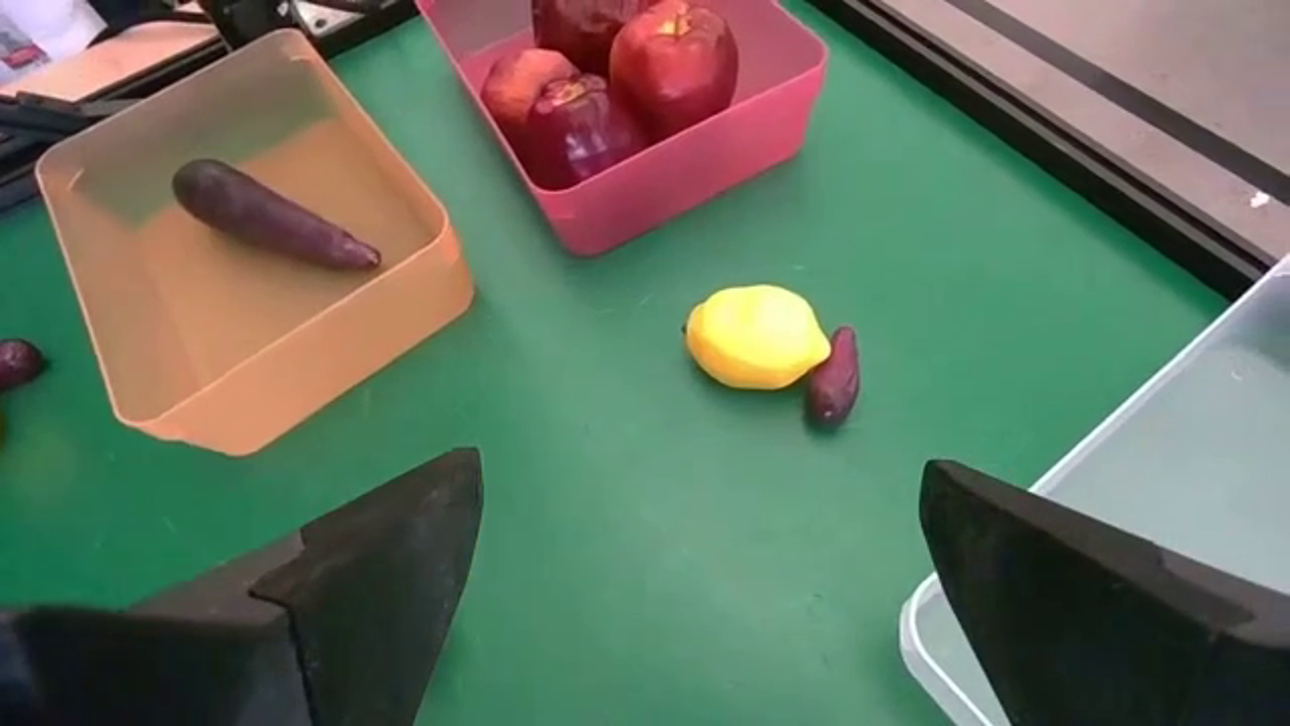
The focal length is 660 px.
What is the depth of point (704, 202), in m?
0.411
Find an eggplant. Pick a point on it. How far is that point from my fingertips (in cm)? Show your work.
Where the fingertips would meet: at (711, 478), depth ≈ 10.9 cm
Eggplant: at (831, 378), depth ≈ 31.8 cm
Ahead = object depth - fingertip depth = 31.8 - 10.9 = 20.9 cm
Right of the fingertips ≈ 7.8 cm
Down from the fingertips ≈ -1.3 cm
Distance = sqrt(ahead^2 + right^2 + down^2) = sqrt(20.9^2 + 7.8^2 + (-1.3)^2) = 22.3 cm
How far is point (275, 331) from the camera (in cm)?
40.6
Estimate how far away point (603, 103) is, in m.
0.350
